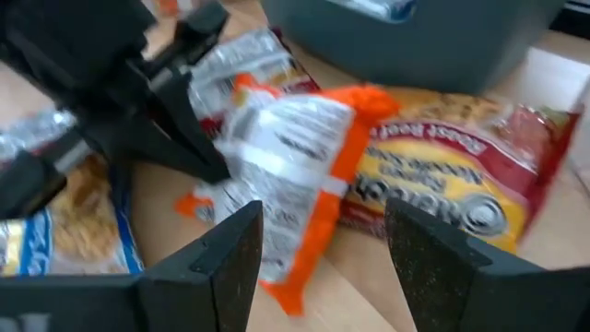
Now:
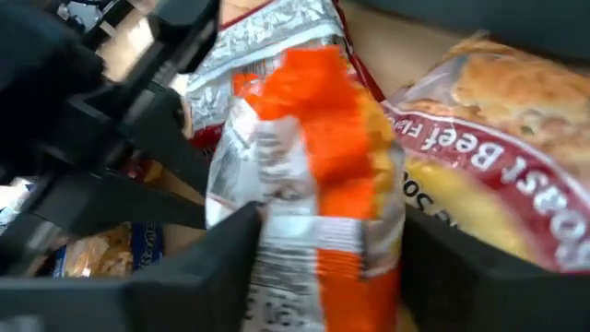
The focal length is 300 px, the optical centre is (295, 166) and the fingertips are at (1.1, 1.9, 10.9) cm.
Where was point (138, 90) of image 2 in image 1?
[162, 67]
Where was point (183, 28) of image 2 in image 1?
[201, 34]
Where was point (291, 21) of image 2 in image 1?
[254, 51]
